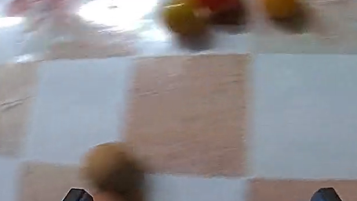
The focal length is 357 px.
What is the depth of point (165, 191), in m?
0.170
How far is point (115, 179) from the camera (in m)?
0.161
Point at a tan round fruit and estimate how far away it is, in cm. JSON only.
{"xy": [113, 167], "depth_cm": 15.9}
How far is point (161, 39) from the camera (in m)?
0.196
